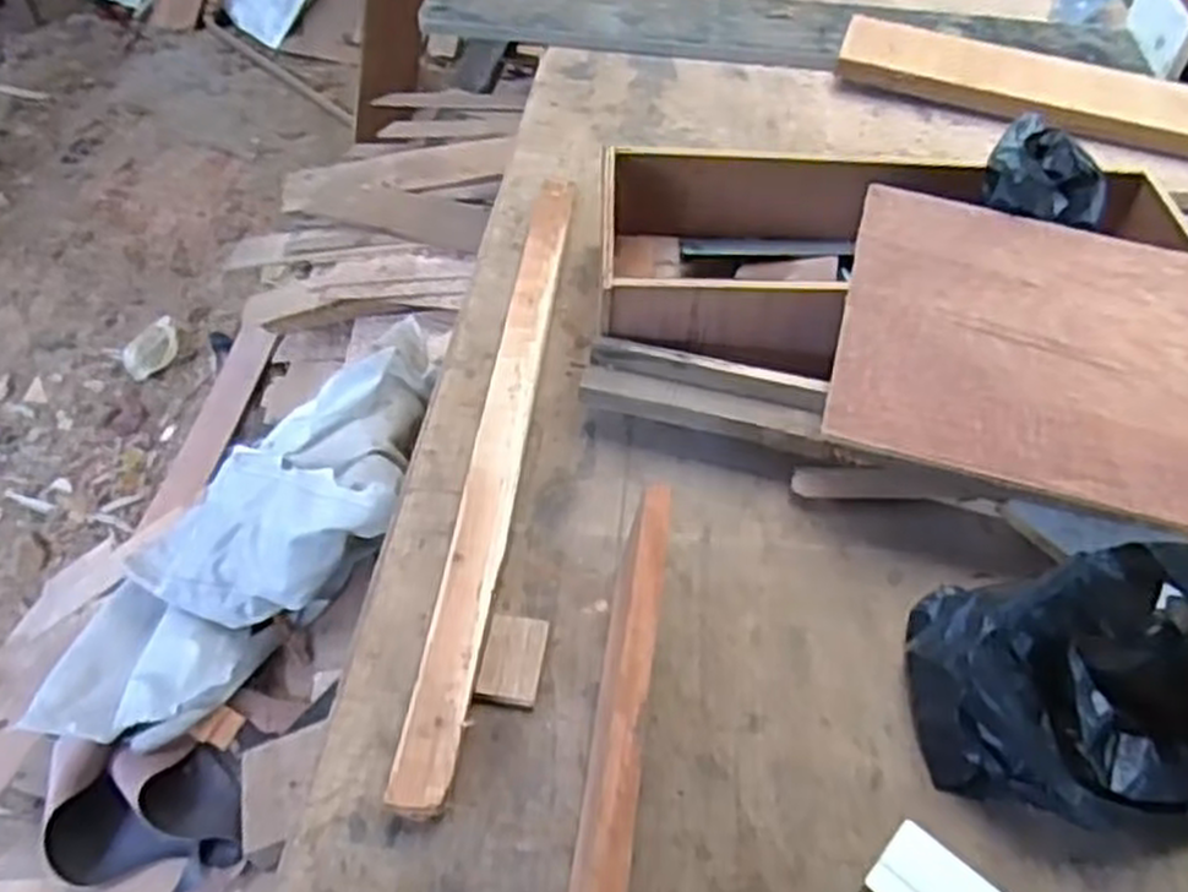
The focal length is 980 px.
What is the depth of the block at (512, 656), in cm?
70.6
